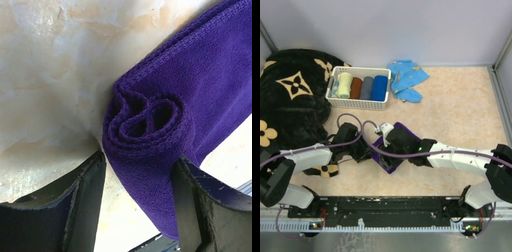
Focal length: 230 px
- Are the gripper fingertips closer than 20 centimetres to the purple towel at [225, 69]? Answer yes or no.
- Yes.
